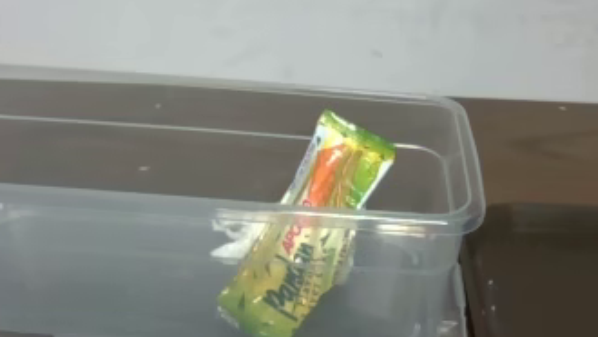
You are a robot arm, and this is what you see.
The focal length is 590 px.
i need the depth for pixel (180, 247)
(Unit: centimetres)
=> 27.7 centimetres
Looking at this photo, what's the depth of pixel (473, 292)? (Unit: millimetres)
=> 343 millimetres
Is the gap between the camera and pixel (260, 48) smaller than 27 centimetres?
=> no
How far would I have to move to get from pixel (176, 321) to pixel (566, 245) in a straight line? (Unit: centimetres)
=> 25.7 centimetres
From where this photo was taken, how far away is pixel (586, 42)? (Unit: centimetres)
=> 55.4 centimetres
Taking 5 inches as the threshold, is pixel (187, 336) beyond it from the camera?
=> yes
